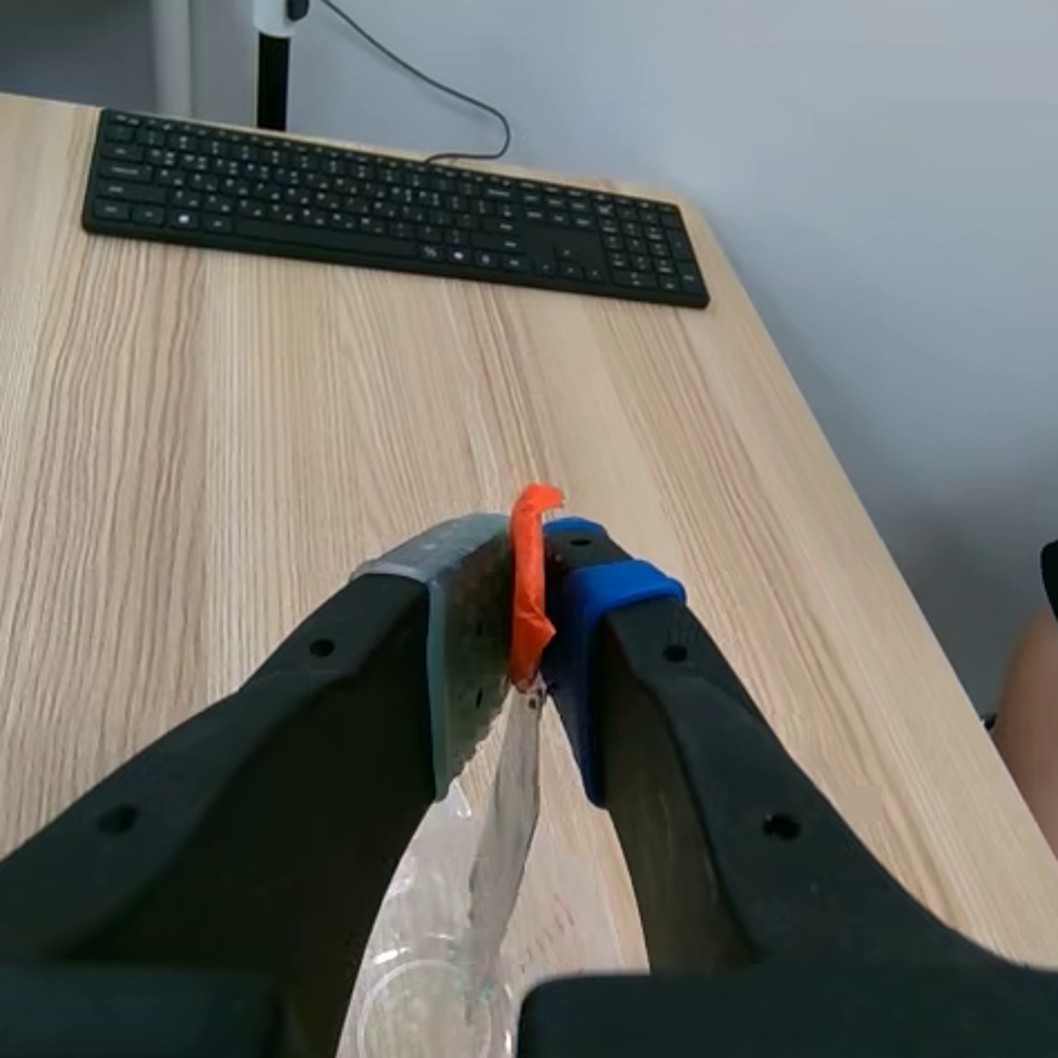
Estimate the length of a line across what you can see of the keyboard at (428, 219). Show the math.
True size: about 41.6 cm
Opposite edges: (91, 170), (696, 259)
Size in pixels = sqrt((696 - 91)^2 + (259 - 170)^2) = 612 px
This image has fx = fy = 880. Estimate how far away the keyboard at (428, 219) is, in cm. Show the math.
Depth = focal length * true size / size in pixels = 880 * 41.6 / 612 = 59.8 cm
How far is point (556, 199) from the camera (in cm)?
66.9
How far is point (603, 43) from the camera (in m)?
0.716
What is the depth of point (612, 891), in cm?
37.1
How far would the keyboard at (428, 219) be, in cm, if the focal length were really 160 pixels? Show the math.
Depth = focal length * true size / size in pixels = 160 * 41.6 / 612 = 10.9 cm
